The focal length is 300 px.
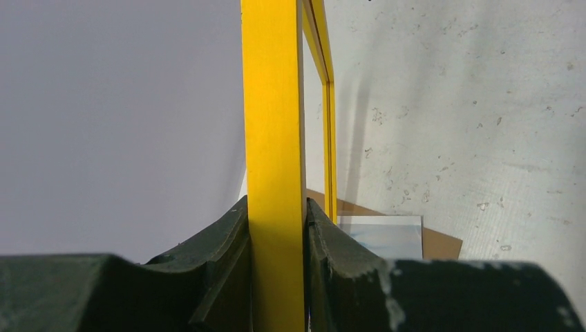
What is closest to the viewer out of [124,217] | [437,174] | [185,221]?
[437,174]

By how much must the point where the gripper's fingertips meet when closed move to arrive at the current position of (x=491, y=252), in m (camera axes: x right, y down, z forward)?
(0.278, 0.095, 0.253)

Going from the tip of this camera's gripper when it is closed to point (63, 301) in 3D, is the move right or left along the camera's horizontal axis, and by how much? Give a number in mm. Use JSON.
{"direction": "left", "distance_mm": 19}

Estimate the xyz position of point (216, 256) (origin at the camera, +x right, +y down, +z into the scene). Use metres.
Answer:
(-0.019, 0.022, 0.076)

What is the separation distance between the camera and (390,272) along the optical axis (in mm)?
32

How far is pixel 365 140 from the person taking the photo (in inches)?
22.31

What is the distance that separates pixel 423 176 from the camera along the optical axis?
1.577 feet

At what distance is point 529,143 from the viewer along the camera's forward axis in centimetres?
39.2

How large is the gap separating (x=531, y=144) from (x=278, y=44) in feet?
1.424

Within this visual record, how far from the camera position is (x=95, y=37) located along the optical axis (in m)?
0.545

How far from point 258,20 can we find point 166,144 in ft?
2.120

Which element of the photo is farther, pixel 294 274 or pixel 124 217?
pixel 124 217

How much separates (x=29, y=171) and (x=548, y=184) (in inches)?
31.63

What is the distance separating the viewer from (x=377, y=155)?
0.544 metres

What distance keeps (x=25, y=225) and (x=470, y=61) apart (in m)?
0.810

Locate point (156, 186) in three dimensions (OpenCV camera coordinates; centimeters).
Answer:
(-31.2, 3.8, 69.0)

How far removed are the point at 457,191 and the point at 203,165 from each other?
1.878 ft

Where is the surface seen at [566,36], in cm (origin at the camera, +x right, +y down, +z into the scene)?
(35.6, -17.2, 38.2)

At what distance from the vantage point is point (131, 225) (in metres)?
0.670

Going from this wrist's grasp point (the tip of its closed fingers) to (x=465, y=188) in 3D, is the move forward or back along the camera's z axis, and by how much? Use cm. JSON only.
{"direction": "forward", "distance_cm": 28.8}

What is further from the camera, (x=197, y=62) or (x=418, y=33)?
(x=197, y=62)

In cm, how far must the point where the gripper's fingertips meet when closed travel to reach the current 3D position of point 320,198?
47.3

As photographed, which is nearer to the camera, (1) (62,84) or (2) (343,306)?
(2) (343,306)

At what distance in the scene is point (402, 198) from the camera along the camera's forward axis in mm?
500

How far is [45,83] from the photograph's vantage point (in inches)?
20.17

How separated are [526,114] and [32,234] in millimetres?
833

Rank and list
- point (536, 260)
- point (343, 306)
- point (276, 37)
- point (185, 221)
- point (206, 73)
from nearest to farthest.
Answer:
1. point (343, 306)
2. point (276, 37)
3. point (536, 260)
4. point (206, 73)
5. point (185, 221)
